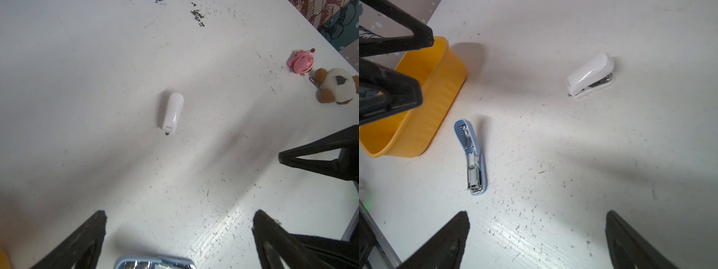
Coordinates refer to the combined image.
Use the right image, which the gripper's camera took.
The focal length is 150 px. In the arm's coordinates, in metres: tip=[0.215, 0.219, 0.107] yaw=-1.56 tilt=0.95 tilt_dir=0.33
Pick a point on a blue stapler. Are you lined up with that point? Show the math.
Blue stapler: pixel (471, 158)
Where the gripper would land, going straight down: (569, 211)
Error right in the image ≈ -0.141 m
Error up in the image ≈ 0.069 m
Image right, in the arm's axes = (cos(yaw), sin(yaw)) = (cos(-1.56), sin(-1.56)) = (0.011, -1.000)
Image up, in the arm's axes = (-sin(yaw), cos(yaw)) = (1.000, 0.011)
Move = error right · image right + error up · image up = -0.141 · (0.011, -1.000) + 0.069 · (1.000, 0.011) = (0.067, 0.142) m
New position = tip + move = (0.215, 0.219) + (0.067, 0.142) = (0.282, 0.361) m
Distance to move = √(0.067² + 0.142²) = 0.157 m
Lined up (within 0.02 m)? 0.157 ≥ 0.02, so no
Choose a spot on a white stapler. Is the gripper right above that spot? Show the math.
White stapler: pixel (590, 74)
Where the gripper would land, going straight down: (569, 211)
Error right in the image ≈ 0.049 m
Error up in the image ≈ 0.142 m
Image right, in the arm's axes = (cos(yaw), sin(yaw)) = (cos(-1.56), sin(-1.56)) = (0.011, -1.000)
Image up, in the arm's axes = (-sin(yaw), cos(yaw)) = (1.000, 0.011)
Move = error right · image right + error up · image up = 0.049 · (0.011, -1.000) + 0.142 · (1.000, 0.011) = (0.143, -0.047) m
New position = tip + move = (0.215, 0.219) + (0.143, -0.047) = (0.358, 0.172) m
Distance to move = √(0.143² + (-0.047)²) = 0.151 m
Lined up (within 0.02 m)? 0.151 ≥ 0.02, so no
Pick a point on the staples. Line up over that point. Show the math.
Staples: pixel (475, 177)
Where the gripper would land, going straight down: (569, 211)
Error right in the image ≈ -0.129 m
Error up in the image ≈ 0.041 m
Image right, in the arm's axes = (cos(yaw), sin(yaw)) = (cos(-1.56), sin(-1.56)) = (0.011, -1.000)
Image up, in the arm's axes = (-sin(yaw), cos(yaw)) = (1.000, 0.011)
Move = error right · image right + error up · image up = -0.129 · (0.011, -1.000) + 0.041 · (1.000, 0.011) = (0.040, 0.129) m
New position = tip + move = (0.215, 0.219) + (0.040, 0.129) = (0.255, 0.348) m
Distance to move = √(0.040² + 0.129²) = 0.135 m
Already lined up (within 0.02 m)? 0.135 ≥ 0.02, so no
